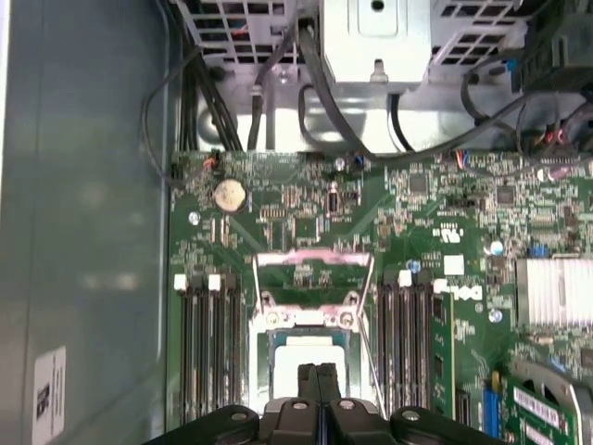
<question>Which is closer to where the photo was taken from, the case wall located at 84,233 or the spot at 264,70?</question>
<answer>The nearer one is the case wall located at 84,233.</answer>
